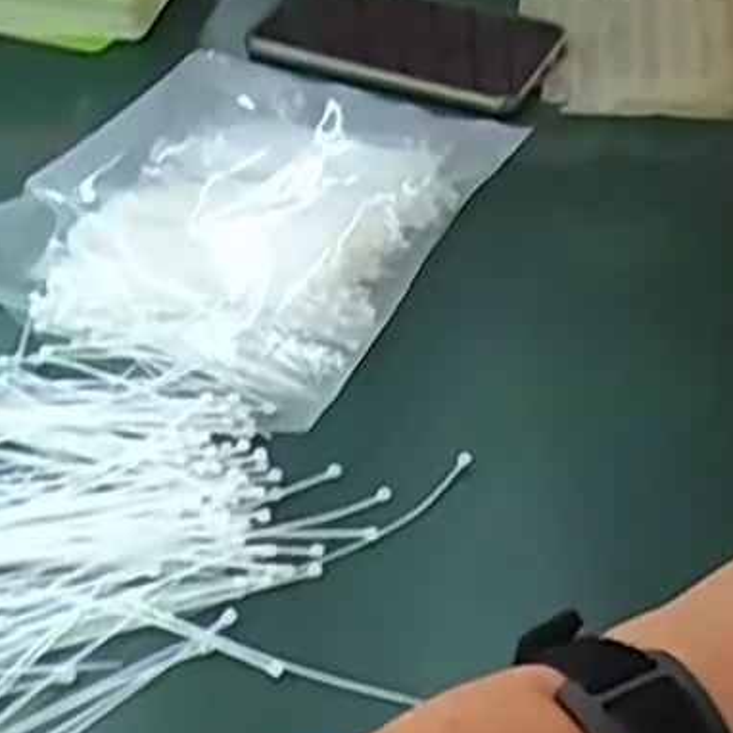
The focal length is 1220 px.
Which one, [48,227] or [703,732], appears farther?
[48,227]

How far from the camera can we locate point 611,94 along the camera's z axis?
0.597 meters

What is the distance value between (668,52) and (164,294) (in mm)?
285

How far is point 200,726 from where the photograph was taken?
414mm

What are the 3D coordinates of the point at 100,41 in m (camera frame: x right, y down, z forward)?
(-0.141, -0.174, 0.664)

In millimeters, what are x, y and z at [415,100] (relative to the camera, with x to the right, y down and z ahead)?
(24, -129, 593)

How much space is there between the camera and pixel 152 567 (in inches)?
17.26

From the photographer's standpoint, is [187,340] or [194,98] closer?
[187,340]

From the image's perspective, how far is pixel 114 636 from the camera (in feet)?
1.390

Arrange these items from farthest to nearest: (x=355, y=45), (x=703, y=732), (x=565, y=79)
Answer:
(x=355, y=45), (x=565, y=79), (x=703, y=732)

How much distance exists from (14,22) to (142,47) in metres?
0.069

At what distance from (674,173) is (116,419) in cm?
26.8

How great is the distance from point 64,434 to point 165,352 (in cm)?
5.1

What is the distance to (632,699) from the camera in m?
0.286

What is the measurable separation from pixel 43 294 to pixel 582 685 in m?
0.319

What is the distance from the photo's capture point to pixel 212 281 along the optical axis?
1.688ft

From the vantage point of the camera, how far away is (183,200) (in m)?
0.537

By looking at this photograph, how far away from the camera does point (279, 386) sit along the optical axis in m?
0.484

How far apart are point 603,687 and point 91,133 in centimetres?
42.8

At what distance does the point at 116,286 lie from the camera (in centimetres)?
51.2

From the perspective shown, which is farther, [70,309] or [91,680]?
[70,309]

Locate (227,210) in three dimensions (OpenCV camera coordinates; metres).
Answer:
(-0.060, -0.068, 0.534)

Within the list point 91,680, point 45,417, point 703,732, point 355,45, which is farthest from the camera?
point 355,45
